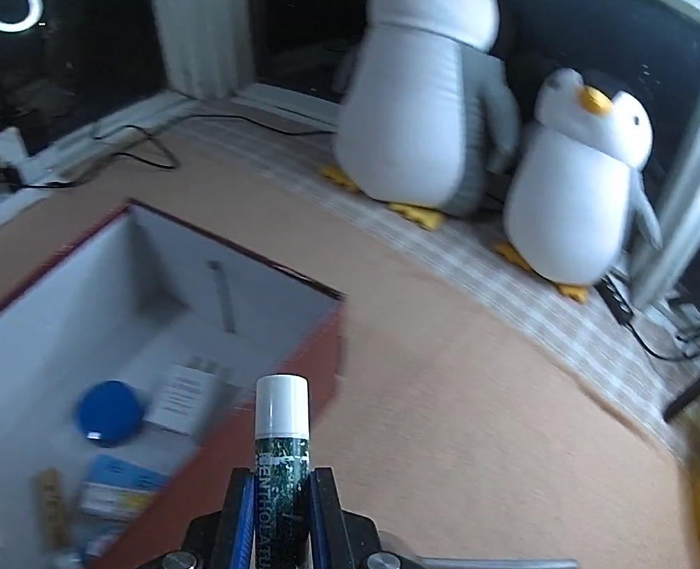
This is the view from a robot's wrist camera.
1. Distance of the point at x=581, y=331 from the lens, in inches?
14.5 in, roughly.
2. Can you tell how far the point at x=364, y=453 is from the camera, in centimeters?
It's about 26.8 cm away.
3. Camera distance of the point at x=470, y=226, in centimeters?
That's 46.1 cm.
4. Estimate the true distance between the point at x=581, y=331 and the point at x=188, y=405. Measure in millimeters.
Approximately 351 mm.
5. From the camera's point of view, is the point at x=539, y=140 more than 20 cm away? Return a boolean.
True
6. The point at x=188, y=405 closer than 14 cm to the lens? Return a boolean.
False
